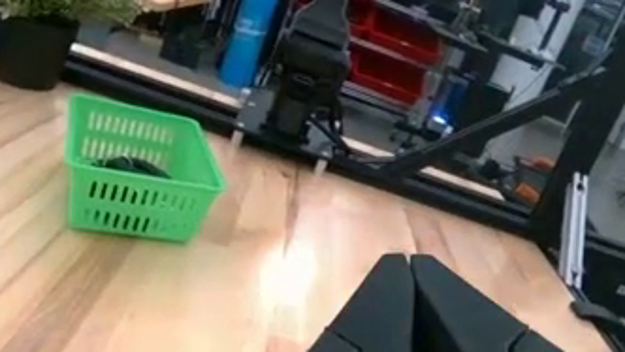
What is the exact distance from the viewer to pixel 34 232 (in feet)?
1.44

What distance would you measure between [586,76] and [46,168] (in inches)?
23.84

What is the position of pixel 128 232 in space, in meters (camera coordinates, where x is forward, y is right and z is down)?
(0.471, -0.138, 0.043)

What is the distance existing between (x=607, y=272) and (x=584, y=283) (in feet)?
0.12

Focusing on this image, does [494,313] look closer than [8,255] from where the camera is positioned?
Yes

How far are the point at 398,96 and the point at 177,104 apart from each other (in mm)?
3901

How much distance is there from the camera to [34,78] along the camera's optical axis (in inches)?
26.85

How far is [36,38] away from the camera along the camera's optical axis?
655 millimetres

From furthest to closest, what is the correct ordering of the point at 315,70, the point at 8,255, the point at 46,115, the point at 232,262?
the point at 315,70
the point at 46,115
the point at 232,262
the point at 8,255

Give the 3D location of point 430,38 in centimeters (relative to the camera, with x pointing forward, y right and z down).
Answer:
(446.9, 87.4, -101.6)

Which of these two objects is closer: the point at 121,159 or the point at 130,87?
the point at 121,159

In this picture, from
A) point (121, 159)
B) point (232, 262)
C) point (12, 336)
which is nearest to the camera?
point (12, 336)

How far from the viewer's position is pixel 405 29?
4.50 meters

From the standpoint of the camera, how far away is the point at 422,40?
176.38 inches

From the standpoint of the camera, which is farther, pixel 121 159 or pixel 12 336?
pixel 121 159

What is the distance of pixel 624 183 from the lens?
4.15 metres

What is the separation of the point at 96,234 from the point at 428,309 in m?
0.42

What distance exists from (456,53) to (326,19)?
12.776 feet

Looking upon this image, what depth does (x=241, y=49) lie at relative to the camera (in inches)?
172.55

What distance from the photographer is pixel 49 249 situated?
0.42m

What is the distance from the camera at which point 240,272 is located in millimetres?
481

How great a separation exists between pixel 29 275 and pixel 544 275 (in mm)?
550

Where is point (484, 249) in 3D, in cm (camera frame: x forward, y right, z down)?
(71.4, 20.6, 8.8)
